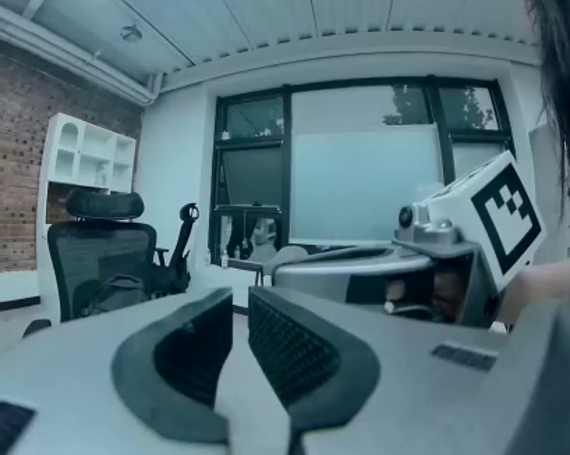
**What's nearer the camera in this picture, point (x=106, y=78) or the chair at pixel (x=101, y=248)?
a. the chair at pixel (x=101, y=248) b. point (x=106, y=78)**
a.

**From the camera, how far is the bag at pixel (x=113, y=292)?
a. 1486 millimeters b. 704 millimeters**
b.

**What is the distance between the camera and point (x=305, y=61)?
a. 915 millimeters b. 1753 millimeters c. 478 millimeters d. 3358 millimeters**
b.

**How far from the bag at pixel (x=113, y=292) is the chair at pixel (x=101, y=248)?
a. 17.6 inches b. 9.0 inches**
b.

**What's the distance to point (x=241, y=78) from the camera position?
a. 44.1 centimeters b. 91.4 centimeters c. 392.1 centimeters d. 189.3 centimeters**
d.

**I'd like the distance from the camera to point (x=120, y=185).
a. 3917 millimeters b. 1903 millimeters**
b.

